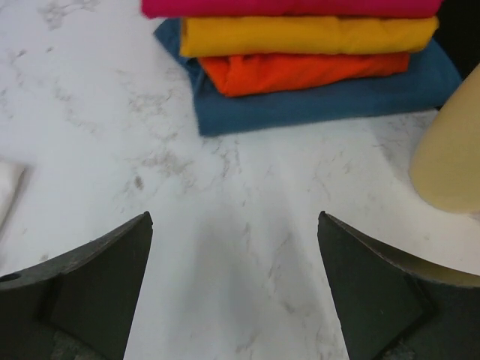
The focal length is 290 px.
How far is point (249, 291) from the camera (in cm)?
19.2
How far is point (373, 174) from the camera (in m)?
0.24
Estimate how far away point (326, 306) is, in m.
0.19
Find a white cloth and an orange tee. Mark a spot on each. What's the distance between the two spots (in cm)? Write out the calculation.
White cloth: at (10, 170), depth ≈ 21.7 cm
Orange tee: at (237, 75), depth ≈ 22.2 cm
Difference across the image ≈ 18.4 cm
Depth difference = 22.2 - 21.7 = 0.5 cm
Total distance = √(difference across the image² + depth difference²) = √(18.4² + 0.5²) = 18.4 cm
